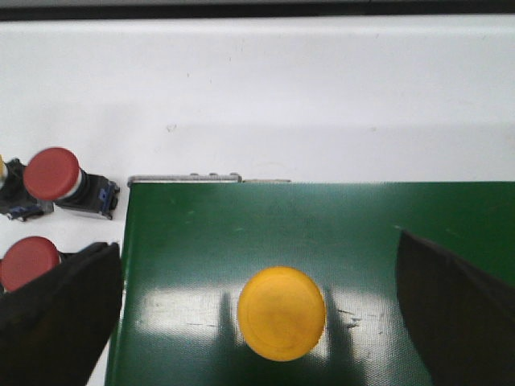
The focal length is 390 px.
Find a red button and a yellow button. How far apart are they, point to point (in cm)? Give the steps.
Red button: pixel (51, 174), depth ≈ 26.7 cm
Yellow button: pixel (282, 307), depth ≈ 15.4 cm
Offset across the image ≈ 15.7 cm
Depth offset = 26.7 - 15.4 = 11.3 cm
Total distance = √(offset across the image² + depth offset²) = √(15.7² + 11.3²) = 19.3 cm
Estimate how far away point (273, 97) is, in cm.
36.2
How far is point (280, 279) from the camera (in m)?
0.158
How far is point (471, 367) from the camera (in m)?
0.080
